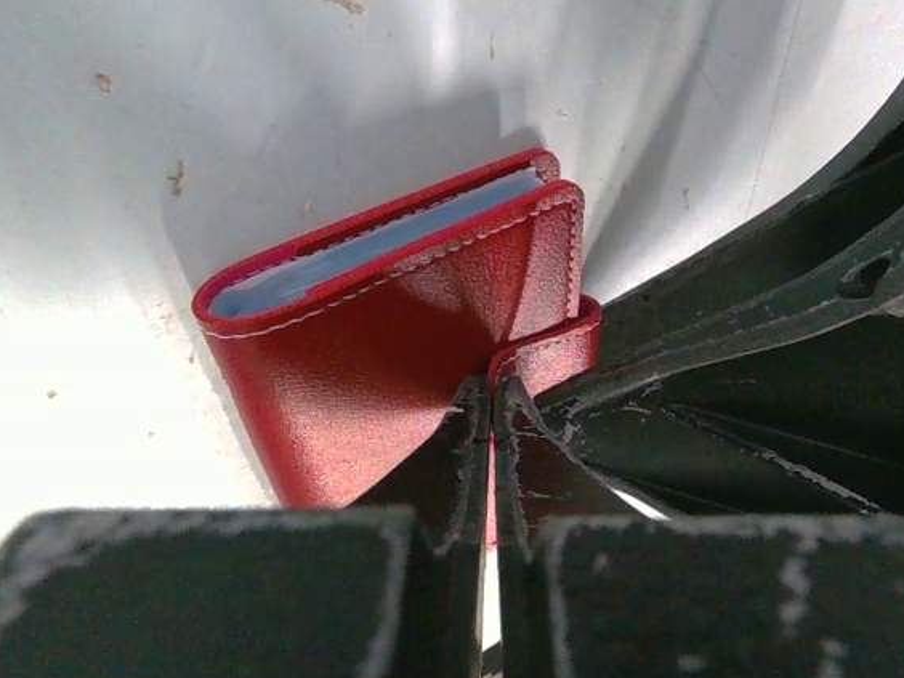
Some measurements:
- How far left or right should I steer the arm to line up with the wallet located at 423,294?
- left: 1.3 centimeters
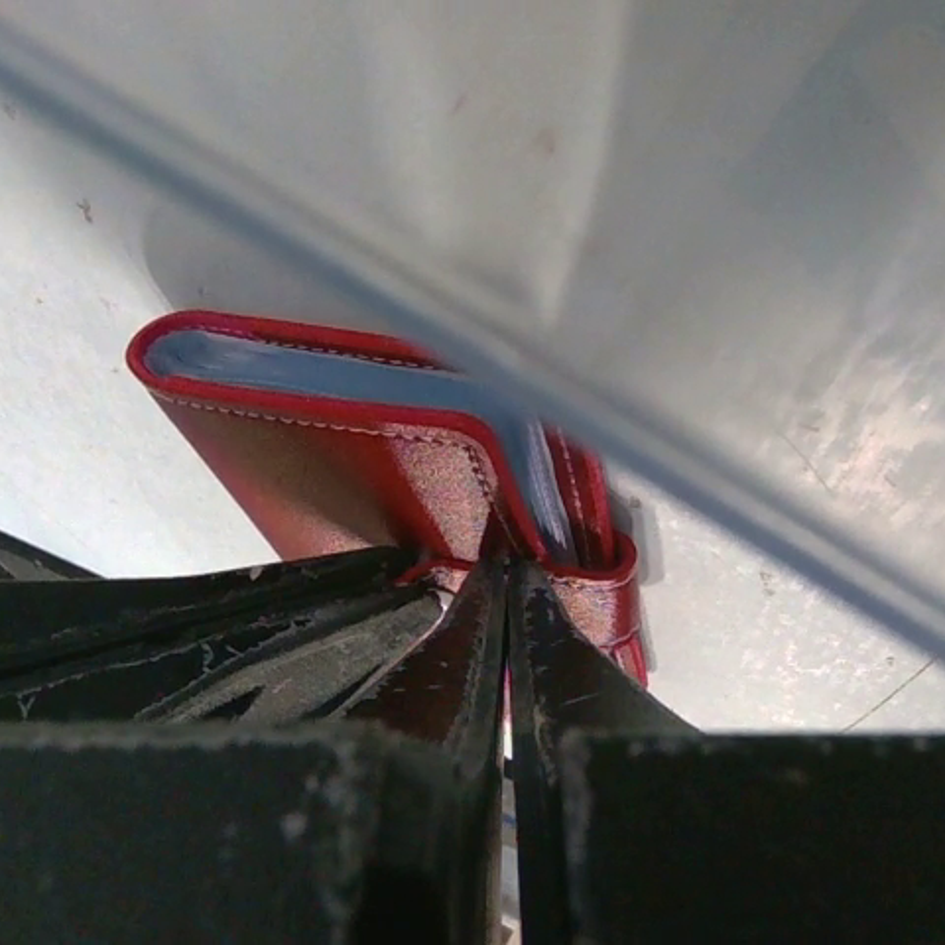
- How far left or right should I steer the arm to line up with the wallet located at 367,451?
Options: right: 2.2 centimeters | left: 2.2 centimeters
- left: 2.2 centimeters
